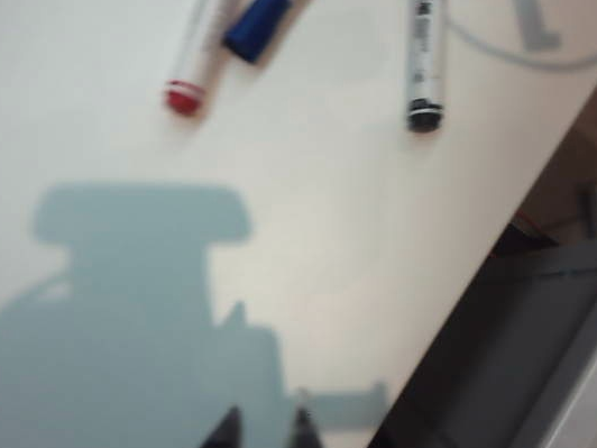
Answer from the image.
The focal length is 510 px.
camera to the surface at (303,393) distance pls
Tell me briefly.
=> 22.3 cm, roughly.
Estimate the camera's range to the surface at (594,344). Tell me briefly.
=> Roughly 25.5 cm.
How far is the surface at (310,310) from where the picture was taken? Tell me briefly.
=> Close to 22.6 cm.
